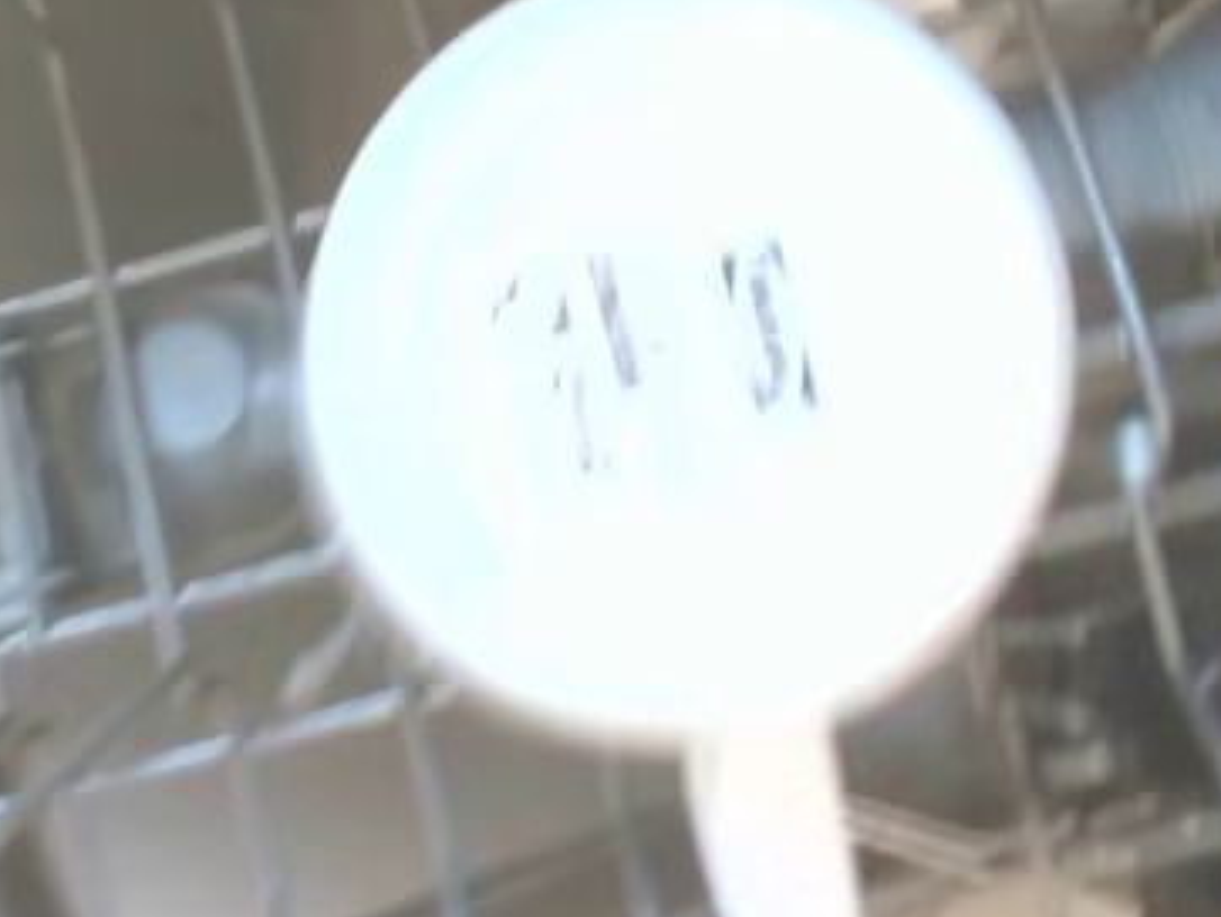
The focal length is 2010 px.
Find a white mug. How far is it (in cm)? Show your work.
Location: (683, 372)
Edges: (313, 294), (1004, 573)
Size in the image = sqrt((1004 - 313)^2 + (573 - 294)^2) = 745 px
True size: about 8.5 cm
Distance from the camera = focal length * true size / size in the image = 2010 * 8.5 / 745 = 22.9 cm
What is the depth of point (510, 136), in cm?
23.4
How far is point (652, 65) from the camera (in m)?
0.232
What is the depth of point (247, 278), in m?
0.360
